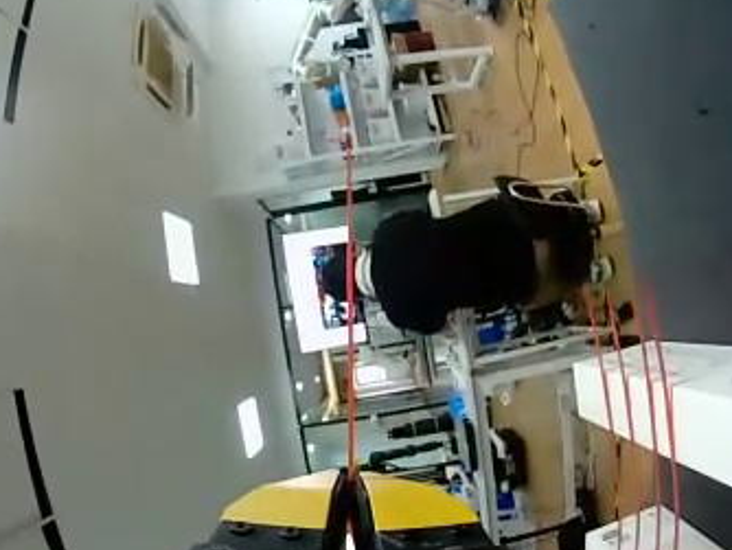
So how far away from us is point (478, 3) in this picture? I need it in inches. 94.5 in.
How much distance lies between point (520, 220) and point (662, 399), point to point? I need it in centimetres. 102.4 cm.
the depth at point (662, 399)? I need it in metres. 0.295 m.
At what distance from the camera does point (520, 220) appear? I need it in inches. 49.8 in.
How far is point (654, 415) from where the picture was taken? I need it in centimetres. 30.5 cm.
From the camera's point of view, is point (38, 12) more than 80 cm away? Yes.
